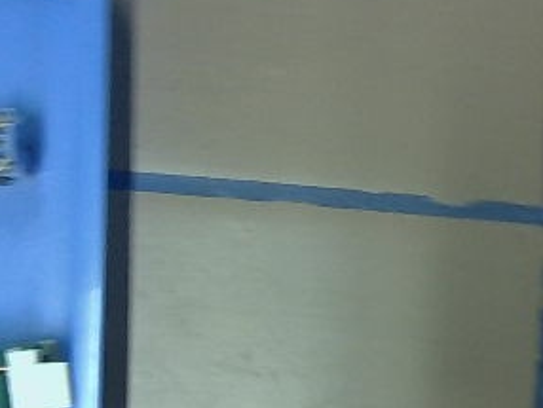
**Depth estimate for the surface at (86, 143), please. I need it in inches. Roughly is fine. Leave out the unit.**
17

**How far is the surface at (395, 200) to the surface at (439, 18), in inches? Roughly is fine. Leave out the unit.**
4

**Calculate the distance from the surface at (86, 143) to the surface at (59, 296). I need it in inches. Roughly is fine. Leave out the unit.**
3

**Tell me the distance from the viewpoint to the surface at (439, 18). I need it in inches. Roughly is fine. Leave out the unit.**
18

